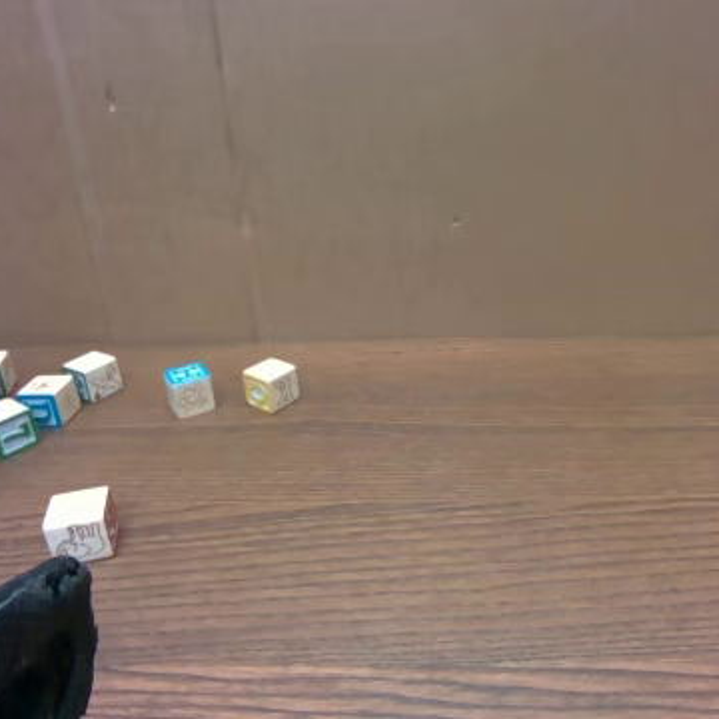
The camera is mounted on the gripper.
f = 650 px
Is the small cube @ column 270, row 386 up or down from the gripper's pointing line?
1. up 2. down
2.
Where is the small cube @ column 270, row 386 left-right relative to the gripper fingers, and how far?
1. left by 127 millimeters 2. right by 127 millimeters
1.
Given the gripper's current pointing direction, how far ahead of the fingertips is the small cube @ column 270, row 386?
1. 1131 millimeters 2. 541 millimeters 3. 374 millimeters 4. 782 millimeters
3.
